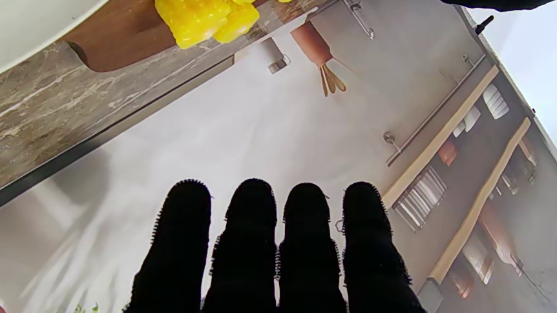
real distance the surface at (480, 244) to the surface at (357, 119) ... 20.6 inches
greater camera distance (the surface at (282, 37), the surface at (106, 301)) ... The surface at (282, 37)
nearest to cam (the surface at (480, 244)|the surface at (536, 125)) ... The surface at (480, 244)
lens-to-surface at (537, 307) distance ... 39.6 inches
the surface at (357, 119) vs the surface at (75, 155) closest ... The surface at (75, 155)
